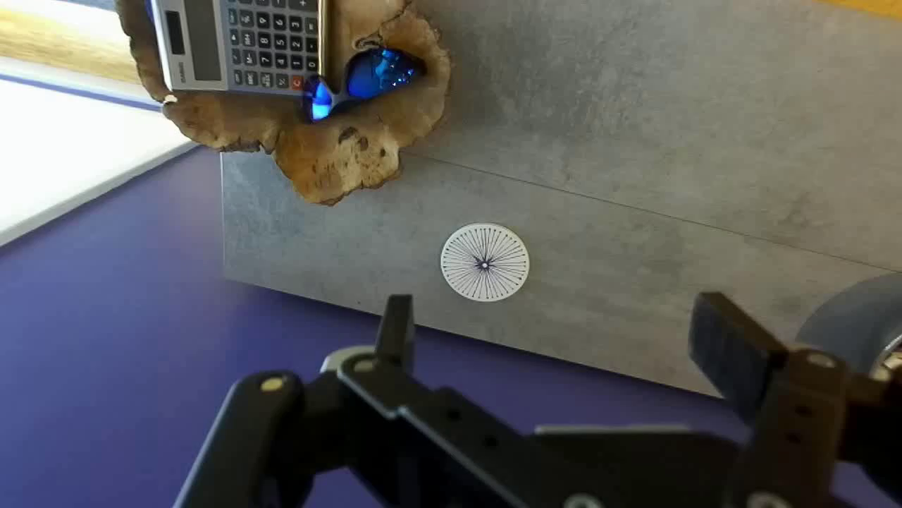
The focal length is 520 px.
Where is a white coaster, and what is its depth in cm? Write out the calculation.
Pixel: (483, 265)
Opposite edges: (440, 260), (529, 265)
Size in the image = √((529 − 440)² + (265 − 260)²) = 89 px
Physical size ≈ 10.4 cm
Distance from the camera = focal length × physical size / size in the image = 520 × 10.4 / 89 = 60.8 cm
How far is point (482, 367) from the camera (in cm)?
66.9
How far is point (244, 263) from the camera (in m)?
0.660
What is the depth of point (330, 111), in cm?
49.8
